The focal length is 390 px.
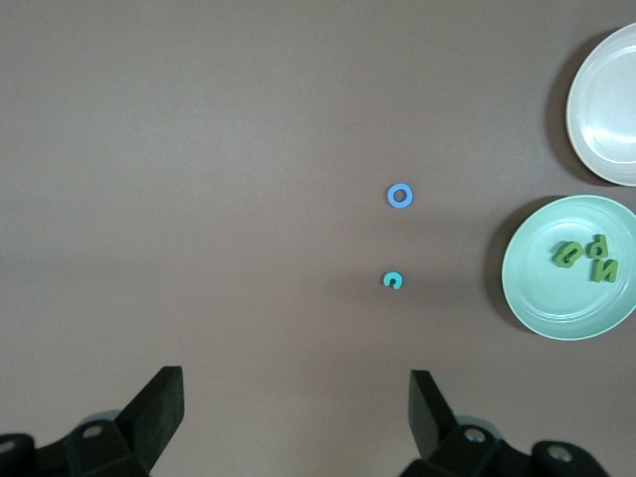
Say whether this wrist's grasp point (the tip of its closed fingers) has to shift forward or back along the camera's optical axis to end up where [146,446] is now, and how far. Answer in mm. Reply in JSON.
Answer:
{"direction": "back", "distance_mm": 44}

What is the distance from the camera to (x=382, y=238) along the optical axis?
527 millimetres

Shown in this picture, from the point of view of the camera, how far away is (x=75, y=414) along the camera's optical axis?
0.578 m

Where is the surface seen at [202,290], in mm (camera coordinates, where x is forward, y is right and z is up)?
(542, -168, -67)

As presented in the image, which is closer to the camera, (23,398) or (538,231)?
(538,231)

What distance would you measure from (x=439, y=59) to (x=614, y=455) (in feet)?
2.075

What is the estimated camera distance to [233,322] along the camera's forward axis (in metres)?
0.550

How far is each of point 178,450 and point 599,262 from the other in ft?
2.190

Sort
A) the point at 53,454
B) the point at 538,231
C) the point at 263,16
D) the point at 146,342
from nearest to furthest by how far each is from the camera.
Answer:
the point at 53,454 < the point at 263,16 < the point at 538,231 < the point at 146,342

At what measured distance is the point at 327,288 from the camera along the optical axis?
0.540m

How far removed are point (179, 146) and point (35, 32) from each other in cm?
22.5

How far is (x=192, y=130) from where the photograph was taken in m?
0.505

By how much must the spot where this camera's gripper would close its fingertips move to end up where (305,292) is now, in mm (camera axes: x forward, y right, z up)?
(377, -11, -8)

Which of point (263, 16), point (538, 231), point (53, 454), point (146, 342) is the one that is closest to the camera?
point (53, 454)

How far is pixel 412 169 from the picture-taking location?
1.675 ft

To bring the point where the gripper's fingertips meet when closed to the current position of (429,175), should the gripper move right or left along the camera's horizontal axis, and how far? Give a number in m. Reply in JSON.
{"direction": "right", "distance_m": 0.155}

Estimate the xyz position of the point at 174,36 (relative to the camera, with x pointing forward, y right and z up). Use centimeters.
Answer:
(48.6, -18.7, 26.3)

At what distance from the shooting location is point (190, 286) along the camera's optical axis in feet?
1.777

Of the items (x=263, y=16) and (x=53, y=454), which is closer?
(x=53, y=454)

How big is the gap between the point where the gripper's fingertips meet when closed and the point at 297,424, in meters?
0.463

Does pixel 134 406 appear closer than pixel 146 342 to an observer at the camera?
Yes

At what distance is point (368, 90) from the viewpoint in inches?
19.47

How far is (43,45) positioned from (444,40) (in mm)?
512

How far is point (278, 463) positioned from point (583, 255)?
536 millimetres

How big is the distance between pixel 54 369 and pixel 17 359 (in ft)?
0.179

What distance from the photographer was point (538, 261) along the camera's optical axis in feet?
1.716

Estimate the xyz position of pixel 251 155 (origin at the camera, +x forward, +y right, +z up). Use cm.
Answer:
(51.0, -9.2, 11.6)
